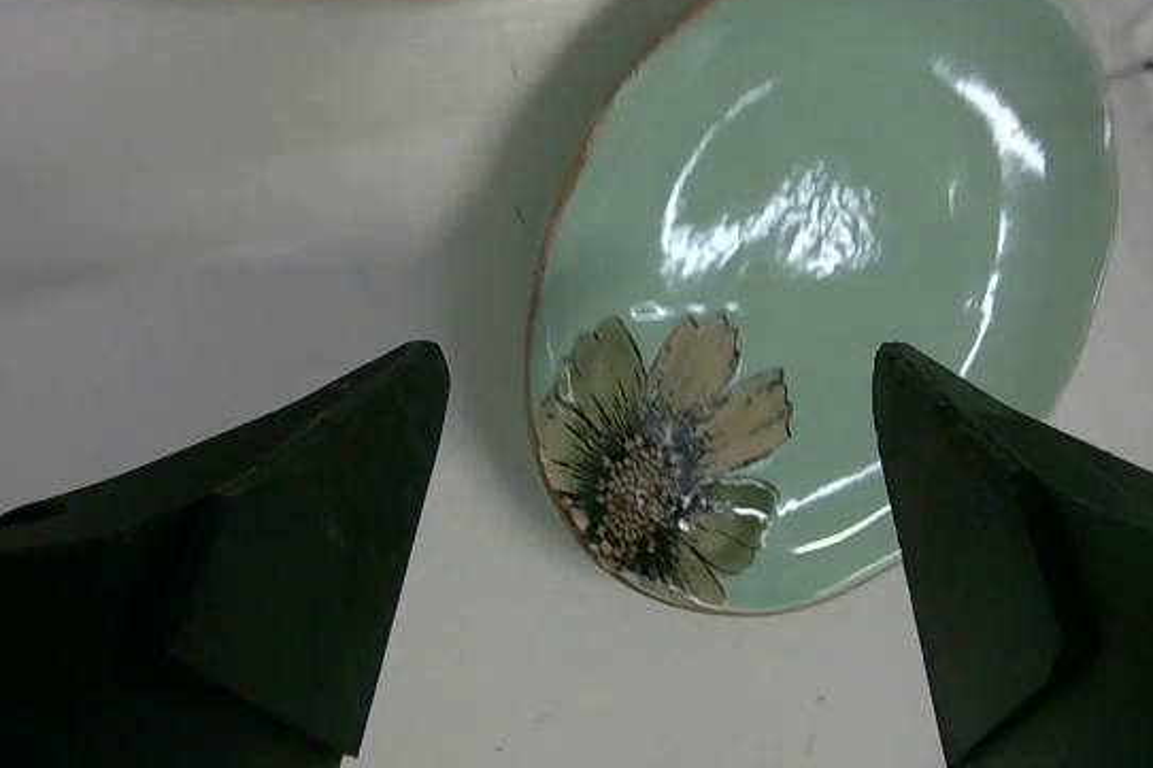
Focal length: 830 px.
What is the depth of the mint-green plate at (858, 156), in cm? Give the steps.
True span ≈ 19.6 cm
Edge pixels: (562, 510), (1073, 13)
Span in the image = √((1073 − 562)² + (510 − 13)²) = 713 px
Depth = focal length × true span ÷ span in the image = 830 × 19.6 ÷ 713 = 22.8 cm
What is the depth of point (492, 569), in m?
0.231
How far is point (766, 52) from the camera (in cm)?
20.8
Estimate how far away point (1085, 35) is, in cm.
24.2
